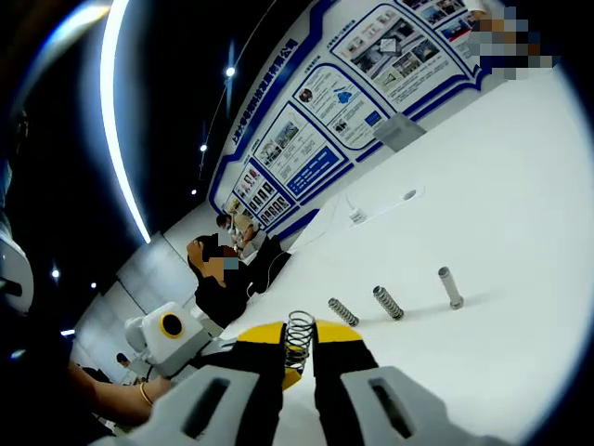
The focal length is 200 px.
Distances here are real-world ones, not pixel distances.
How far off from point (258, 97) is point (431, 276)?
282.7 centimetres

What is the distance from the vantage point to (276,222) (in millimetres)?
3810

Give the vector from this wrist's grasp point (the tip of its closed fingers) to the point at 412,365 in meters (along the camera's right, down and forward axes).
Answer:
(0.109, 0.075, 0.011)

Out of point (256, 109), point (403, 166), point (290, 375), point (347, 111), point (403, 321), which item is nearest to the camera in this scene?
point (290, 375)

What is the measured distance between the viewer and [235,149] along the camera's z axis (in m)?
3.05

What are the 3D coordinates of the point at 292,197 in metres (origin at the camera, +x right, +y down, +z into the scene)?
(-0.128, -0.524, 3.151)

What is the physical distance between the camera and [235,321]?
692mm

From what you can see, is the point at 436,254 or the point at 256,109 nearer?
the point at 436,254

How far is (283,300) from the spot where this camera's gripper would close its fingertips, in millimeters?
430

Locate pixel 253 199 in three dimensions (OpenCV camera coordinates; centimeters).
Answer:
(-90.4, -58.5, 366.6)

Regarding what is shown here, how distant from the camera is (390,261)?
1.033 ft

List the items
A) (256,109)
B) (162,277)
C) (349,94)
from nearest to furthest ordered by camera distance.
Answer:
(349,94)
(256,109)
(162,277)

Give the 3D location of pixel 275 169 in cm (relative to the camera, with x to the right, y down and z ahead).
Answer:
(-39.7, -93.5, 292.7)

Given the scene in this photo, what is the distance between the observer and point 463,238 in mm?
204

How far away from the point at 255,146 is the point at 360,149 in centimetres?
161.3

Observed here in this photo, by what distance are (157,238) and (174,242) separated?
1.533 feet

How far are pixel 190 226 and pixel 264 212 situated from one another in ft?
7.35

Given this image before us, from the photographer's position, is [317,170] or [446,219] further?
[317,170]

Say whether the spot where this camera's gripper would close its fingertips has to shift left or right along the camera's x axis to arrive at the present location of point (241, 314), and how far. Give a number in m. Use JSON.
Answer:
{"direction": "left", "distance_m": 0.241}

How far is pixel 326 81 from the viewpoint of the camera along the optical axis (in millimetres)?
1692

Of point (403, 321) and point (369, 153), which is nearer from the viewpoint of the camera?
point (403, 321)

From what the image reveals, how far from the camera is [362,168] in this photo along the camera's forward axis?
225.9 centimetres

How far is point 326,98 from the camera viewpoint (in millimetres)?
1848

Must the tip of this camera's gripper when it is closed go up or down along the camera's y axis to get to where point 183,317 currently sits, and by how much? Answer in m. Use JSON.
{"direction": "down", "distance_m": 0.031}

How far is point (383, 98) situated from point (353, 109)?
0.38 metres

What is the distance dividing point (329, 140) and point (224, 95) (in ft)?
5.90

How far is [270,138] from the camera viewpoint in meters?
2.58
